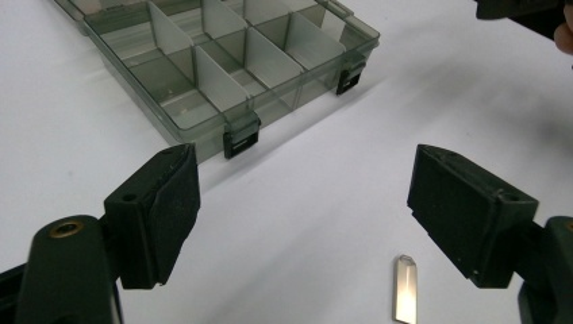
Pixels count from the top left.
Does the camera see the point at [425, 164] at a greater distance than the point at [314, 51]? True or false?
false
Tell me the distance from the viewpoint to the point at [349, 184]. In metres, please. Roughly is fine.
It's roughly 0.21 meters from the lens.
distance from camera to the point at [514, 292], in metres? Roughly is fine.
Estimated at 0.18 meters.
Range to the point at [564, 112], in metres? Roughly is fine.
The depth is 0.31 meters.
